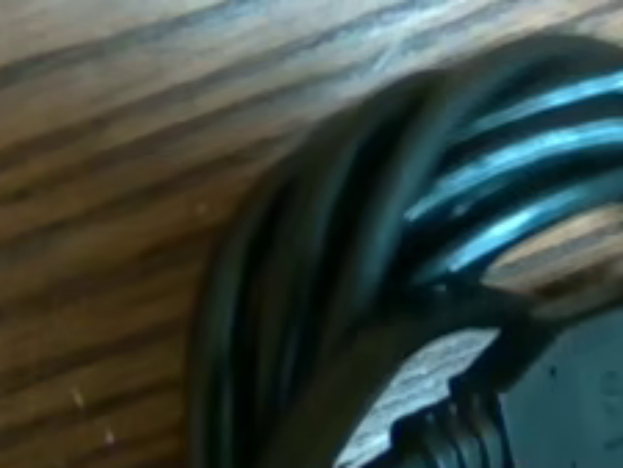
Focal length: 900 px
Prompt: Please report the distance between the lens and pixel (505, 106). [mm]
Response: 92 millimeters

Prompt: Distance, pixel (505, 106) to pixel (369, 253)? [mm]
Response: 21 millimeters

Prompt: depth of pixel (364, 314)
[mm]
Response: 87 millimeters

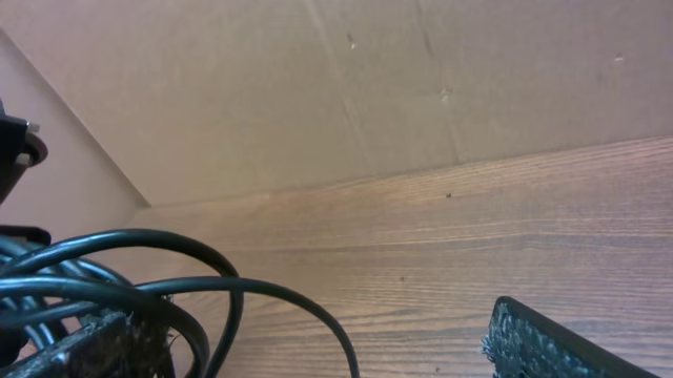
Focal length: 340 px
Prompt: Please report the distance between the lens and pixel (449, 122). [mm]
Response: 490 millimeters

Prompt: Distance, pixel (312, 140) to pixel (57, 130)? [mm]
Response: 673 millimeters

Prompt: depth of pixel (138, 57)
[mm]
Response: 614 millimeters

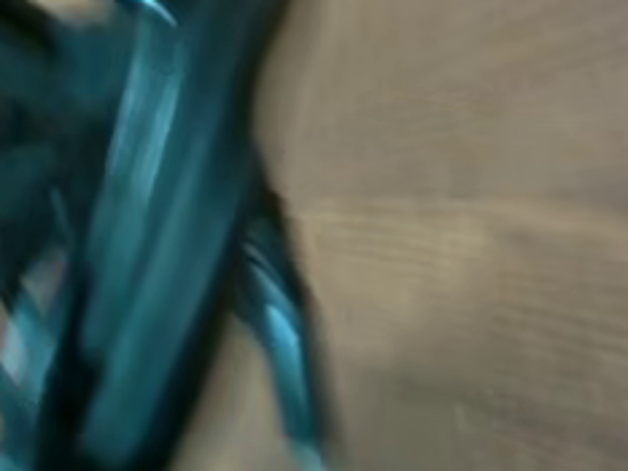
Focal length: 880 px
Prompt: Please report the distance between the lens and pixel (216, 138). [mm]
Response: 149 millimeters

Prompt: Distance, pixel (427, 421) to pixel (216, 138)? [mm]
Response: 225 millimeters

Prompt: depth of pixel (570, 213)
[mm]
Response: 342 millimeters

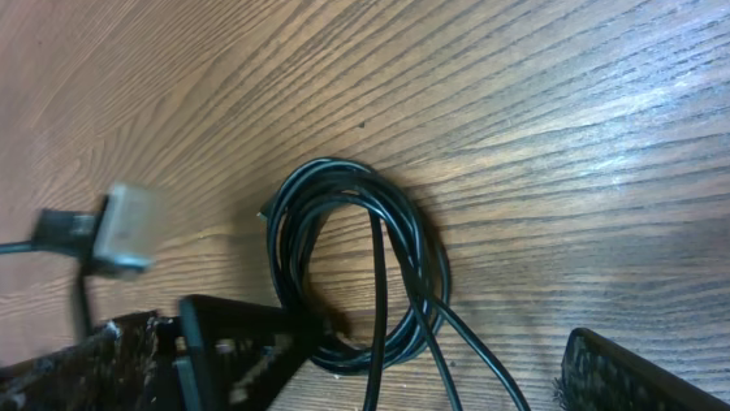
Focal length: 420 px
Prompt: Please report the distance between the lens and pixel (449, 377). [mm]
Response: 212 millimeters

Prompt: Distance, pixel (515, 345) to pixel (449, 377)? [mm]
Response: 37 millimeters

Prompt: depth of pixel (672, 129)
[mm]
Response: 156 millimeters

